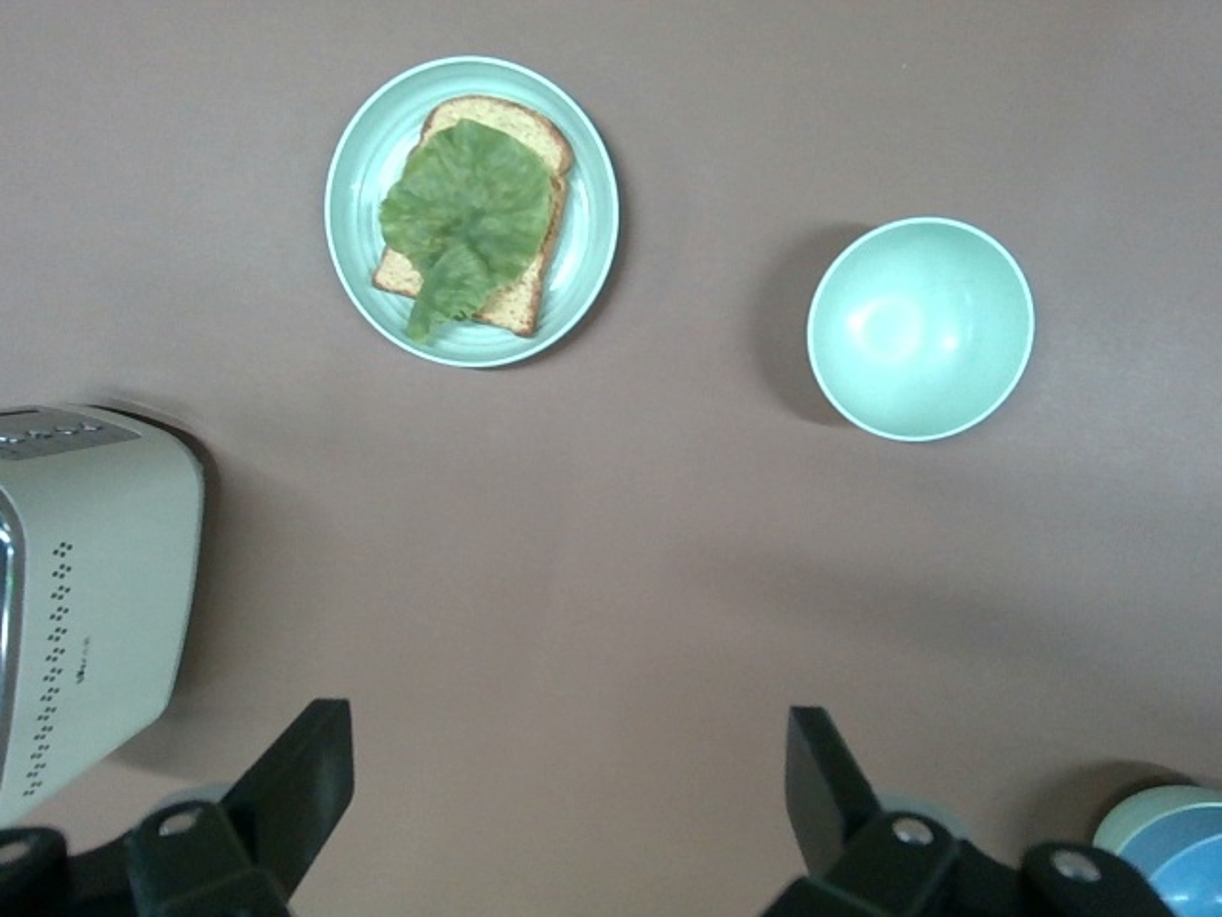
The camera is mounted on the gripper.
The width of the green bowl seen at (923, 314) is 134 mm.
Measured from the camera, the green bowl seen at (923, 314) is 489 mm away.
